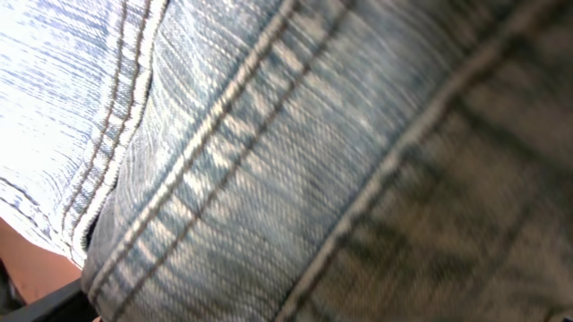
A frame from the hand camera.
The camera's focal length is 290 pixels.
what is distance of point (55, 268) to the camera
(in cm) A rough figure will do. Answer in JSON.
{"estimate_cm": 29}

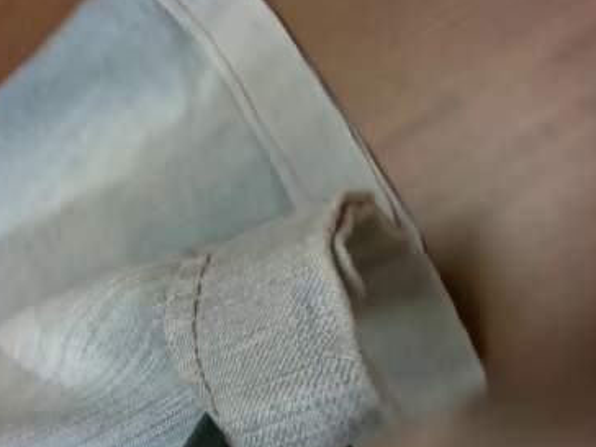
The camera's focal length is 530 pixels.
what is distance of point (126, 141) to the camera
(in cm) A rough figure will do. Answer in JSON.
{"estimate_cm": 26}

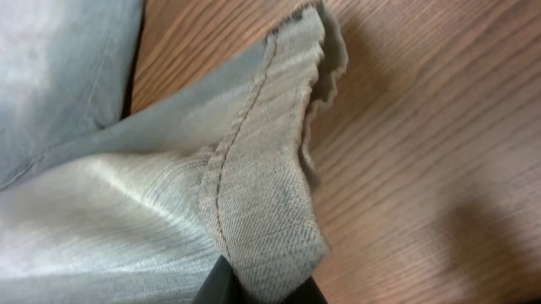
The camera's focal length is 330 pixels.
what is distance of point (206, 75) to the camera
(in cm) A rough figure will do. Answer in JSON.
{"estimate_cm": 28}

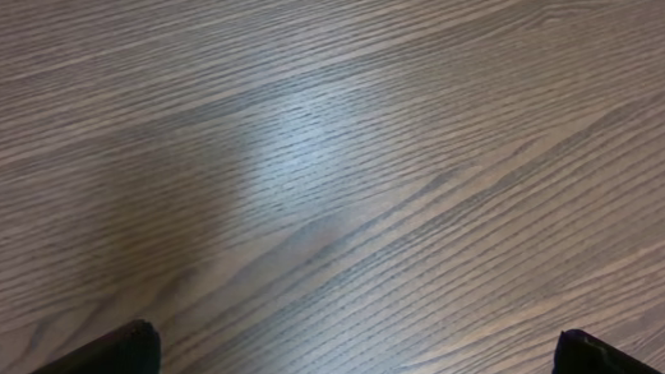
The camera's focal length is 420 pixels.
what is distance of point (147, 54) to the camera
(in cm) A rough figure will do. Answer in JSON.
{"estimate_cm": 26}

